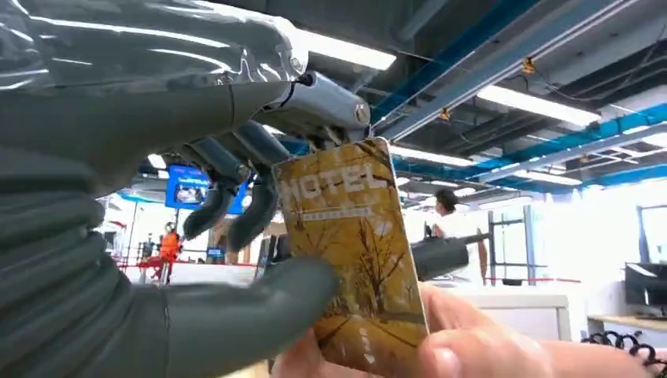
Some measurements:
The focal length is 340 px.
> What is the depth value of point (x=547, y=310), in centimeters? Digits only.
38.2
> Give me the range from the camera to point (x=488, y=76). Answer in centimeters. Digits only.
235.6
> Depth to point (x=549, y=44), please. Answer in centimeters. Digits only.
197.9
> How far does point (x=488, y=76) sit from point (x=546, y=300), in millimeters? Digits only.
2330
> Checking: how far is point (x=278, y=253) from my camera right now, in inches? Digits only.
41.4
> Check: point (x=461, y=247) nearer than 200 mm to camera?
Nope.
